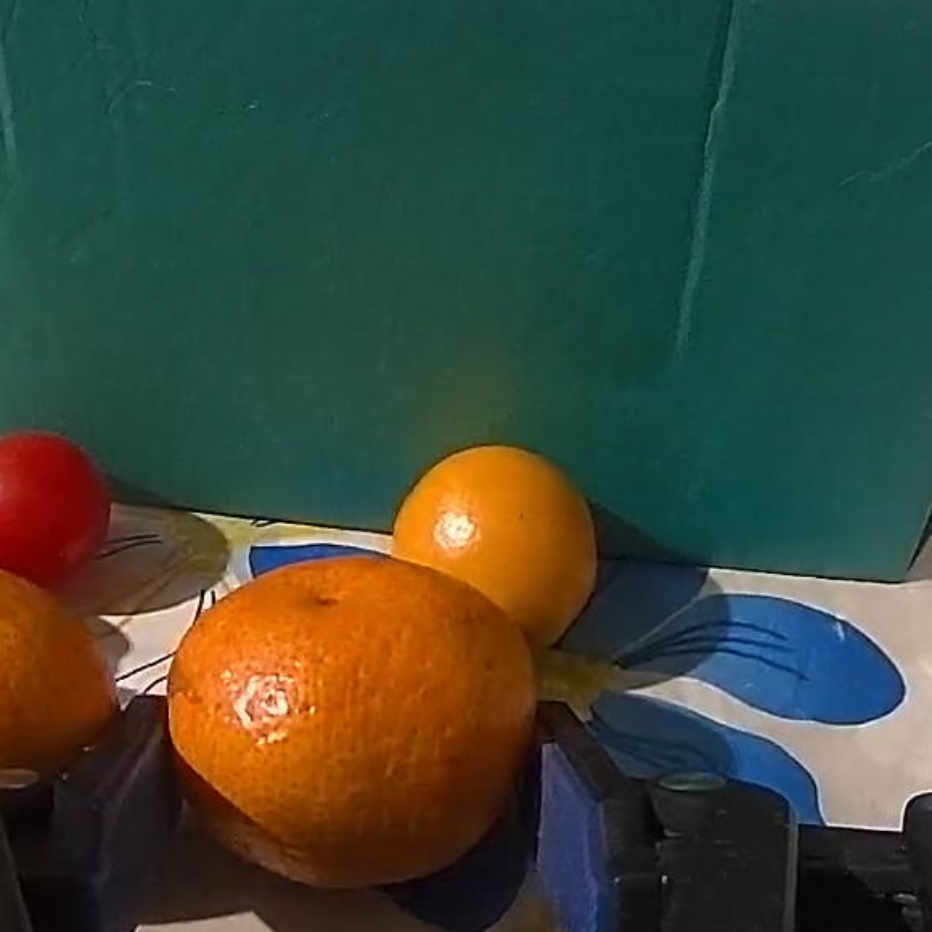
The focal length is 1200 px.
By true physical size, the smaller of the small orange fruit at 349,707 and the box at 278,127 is the small orange fruit.
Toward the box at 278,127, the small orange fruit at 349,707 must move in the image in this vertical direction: up.
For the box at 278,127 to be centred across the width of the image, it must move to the right.
